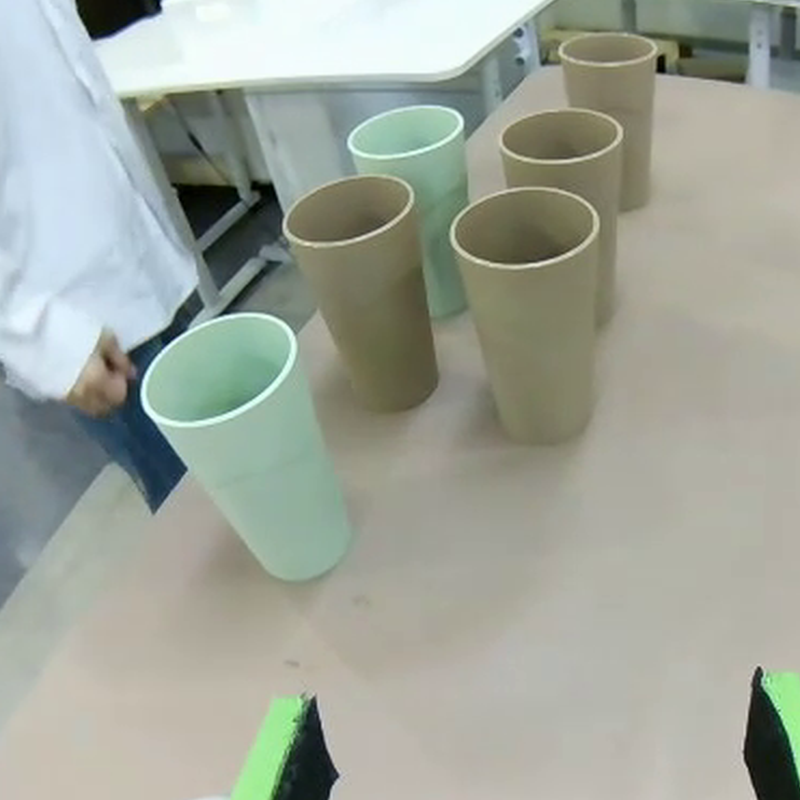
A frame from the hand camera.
the brown cup at (361, 305) grasp width: 7.2 centimetres.
the brown cup at (361, 305) z distance from camera: 50.2 centimetres.
the mint green cup at (279, 490) breadth: 7.5 centimetres.
